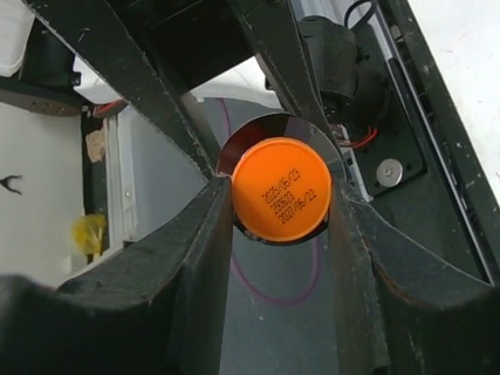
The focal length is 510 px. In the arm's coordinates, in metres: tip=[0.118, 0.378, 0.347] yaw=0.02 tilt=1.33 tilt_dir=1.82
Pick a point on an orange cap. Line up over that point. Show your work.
Orange cap: at (281, 178)
Going straight down, the gripper lands at: (279, 190)
Offset right in the picture ≈ 0.008 m
Offset up in the picture ≈ 0.001 m
Picture right, in the arm's axes = (cos(yaw), sin(yaw)) = (cos(0.02), sin(0.02)) = (1.000, 0.020)
Picture up, in the arm's axes = (-sin(yaw), cos(yaw)) = (-0.020, 1.000)
Move = offset right * picture right + offset up * picture up = 0.008 * (1.000, 0.020) + 0.001 * (-0.020, 1.000) = (0.008, 0.001) m
Target = tip + move = (0.118, 0.378) + (0.008, 0.001) = (0.126, 0.379) m
Length of the move = sqrt(0.008^2 + 0.001^2) = 0.008 m
Already lined up (within 0.02 m)? 0.008 < 0.02, so yes
